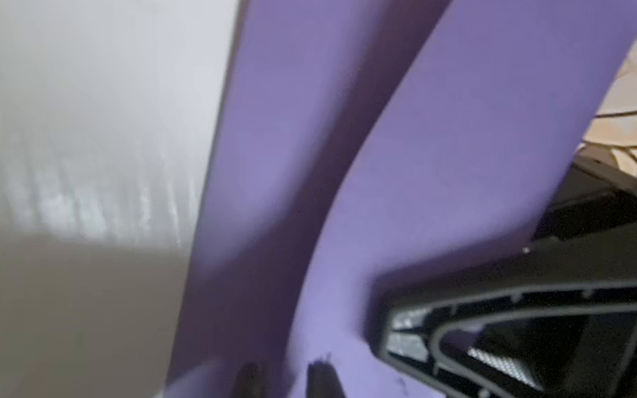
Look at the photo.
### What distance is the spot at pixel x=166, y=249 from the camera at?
~0.086 metres.

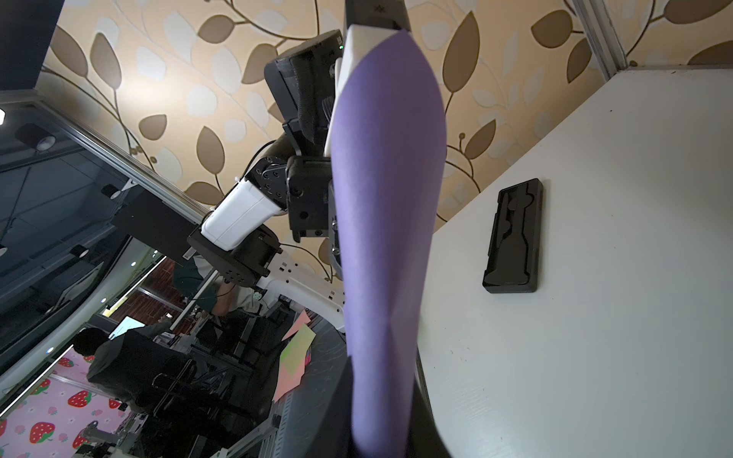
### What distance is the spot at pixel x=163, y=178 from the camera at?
~0.728 metres.

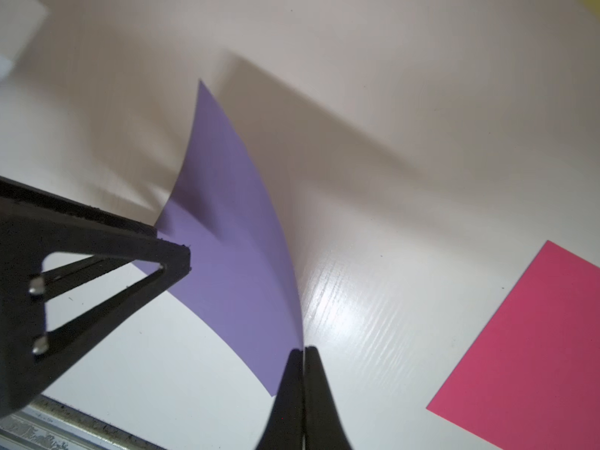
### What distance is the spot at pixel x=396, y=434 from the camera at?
~0.204 metres.

